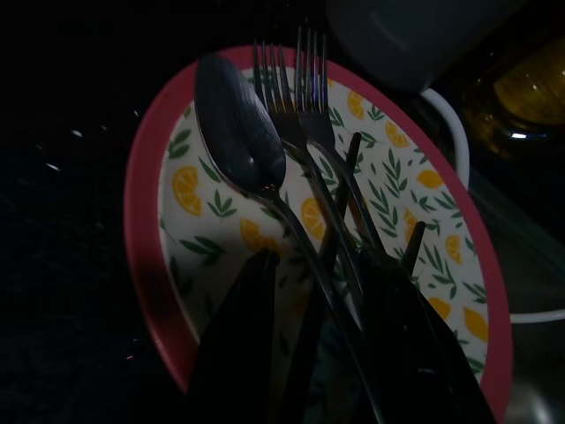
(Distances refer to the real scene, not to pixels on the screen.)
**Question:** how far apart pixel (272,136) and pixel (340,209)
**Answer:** 4.5cm

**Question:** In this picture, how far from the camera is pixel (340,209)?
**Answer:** 16.0cm

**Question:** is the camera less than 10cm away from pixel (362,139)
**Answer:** no

